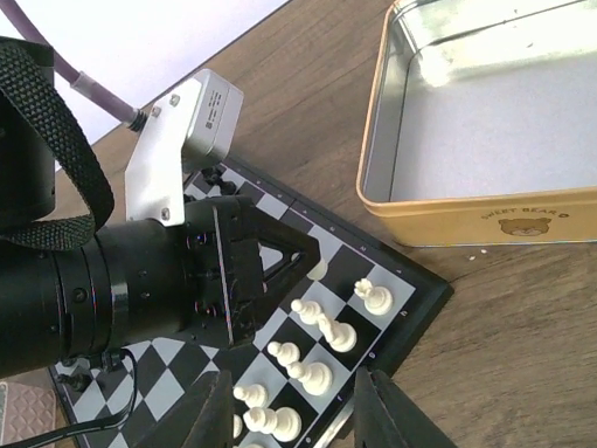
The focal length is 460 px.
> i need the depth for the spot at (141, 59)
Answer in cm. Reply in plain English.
The depth is 59.6 cm.
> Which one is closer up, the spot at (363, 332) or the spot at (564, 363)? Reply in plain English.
the spot at (564, 363)
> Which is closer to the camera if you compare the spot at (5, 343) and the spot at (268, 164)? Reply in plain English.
I'd say the spot at (5, 343).
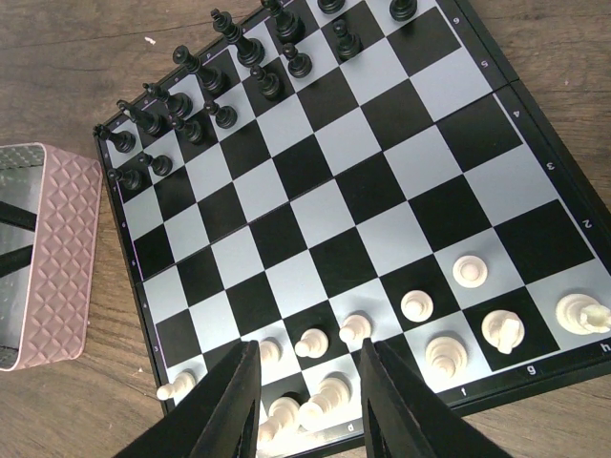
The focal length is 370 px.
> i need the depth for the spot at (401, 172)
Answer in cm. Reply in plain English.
The depth is 20.7 cm.
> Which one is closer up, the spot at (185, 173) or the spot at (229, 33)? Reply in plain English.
the spot at (229, 33)
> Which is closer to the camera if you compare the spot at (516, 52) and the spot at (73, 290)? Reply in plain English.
I'd say the spot at (516, 52).
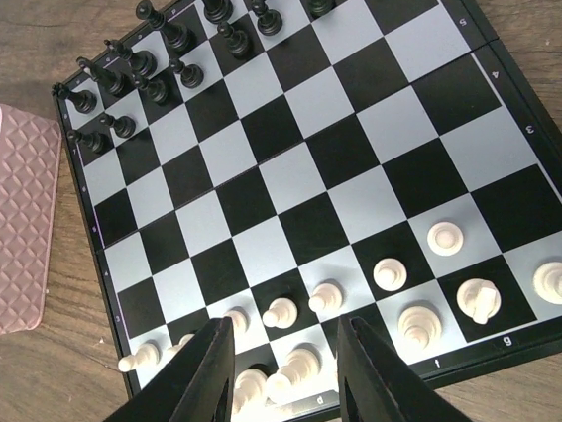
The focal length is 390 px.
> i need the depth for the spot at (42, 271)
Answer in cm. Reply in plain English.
The depth is 29.8 cm.
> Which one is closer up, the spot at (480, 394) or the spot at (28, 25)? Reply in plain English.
the spot at (480, 394)
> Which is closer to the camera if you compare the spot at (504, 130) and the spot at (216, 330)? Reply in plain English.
I'd say the spot at (216, 330).
